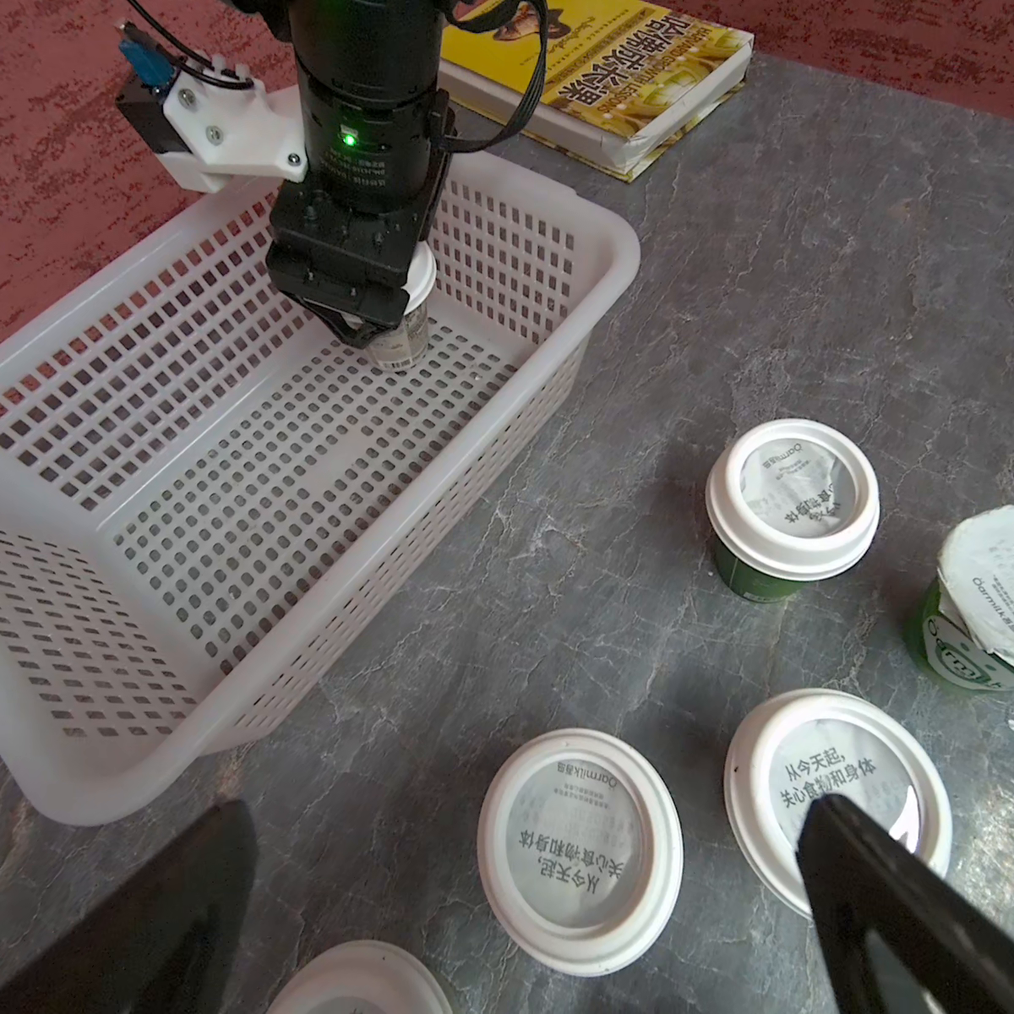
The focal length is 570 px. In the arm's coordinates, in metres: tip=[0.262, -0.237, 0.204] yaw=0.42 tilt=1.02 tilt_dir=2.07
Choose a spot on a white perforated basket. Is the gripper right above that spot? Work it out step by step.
White perforated basket: pixel (165, 498)
Where the gripper would land: (573, 851)
Gap right in the image ≈ -0.267 m
Gap up in the image ≈ 0.194 m
Image right, in the arm's axes = (cos(yaw), sin(yaw)) = (cos(0.42), sin(0.42)) = (0.913, 0.408)
Image up, in the arm's axes = (-sin(yaw), cos(yaw)) = (-0.408, 0.913)
Move = gap right × image right + gap up × image up = -0.267 × (0.913, 0.408) + 0.194 × (-0.408, 0.913) = (-0.323, 0.068) m
Target = tip + move = (0.262, -0.237) + (-0.323, 0.068) = (-0.061, -0.169) m
Distance to move = √((-0.323)² + 0.068²) = 0.330 m
Lined up (within 0.02 m)? 0.330 ≥ 0.02, so no
